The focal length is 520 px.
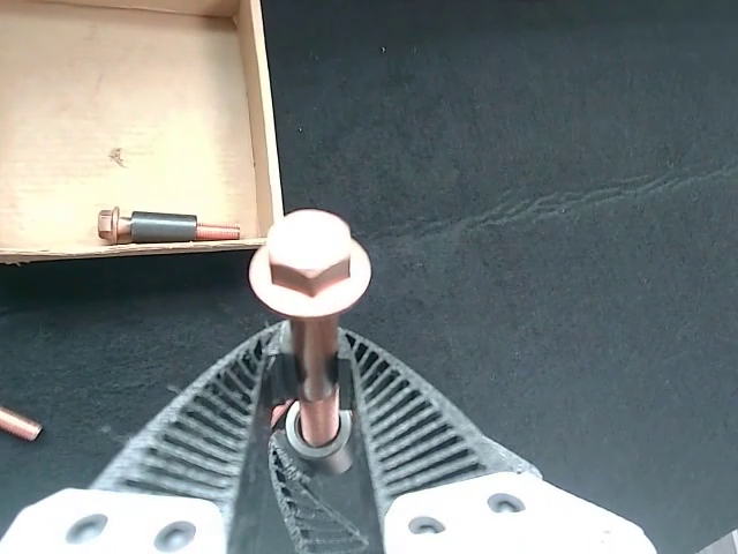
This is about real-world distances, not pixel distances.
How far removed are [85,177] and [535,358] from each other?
33.6cm

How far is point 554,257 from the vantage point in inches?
16.95

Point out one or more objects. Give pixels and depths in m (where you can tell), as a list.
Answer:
- copper bolt [309, 269]: 0.092 m
- open cardboard box [260, 128]

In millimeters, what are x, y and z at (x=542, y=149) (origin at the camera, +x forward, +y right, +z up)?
(448, 156, 100)

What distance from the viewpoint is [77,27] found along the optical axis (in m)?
0.34

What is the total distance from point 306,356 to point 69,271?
9.70 inches

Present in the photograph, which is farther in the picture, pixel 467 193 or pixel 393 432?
pixel 467 193

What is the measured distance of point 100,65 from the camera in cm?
33.5

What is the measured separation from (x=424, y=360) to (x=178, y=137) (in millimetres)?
222

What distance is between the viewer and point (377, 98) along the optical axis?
0.40m

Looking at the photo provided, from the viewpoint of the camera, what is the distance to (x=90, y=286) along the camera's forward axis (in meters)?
0.31

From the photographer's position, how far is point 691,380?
446mm

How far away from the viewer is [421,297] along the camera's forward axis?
380 millimetres

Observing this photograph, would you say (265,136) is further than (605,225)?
No

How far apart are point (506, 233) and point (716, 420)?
0.24 m

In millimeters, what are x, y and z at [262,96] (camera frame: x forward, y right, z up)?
(326, -60, 106)

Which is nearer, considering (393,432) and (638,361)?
(393,432)

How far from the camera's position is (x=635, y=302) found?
17.66 inches
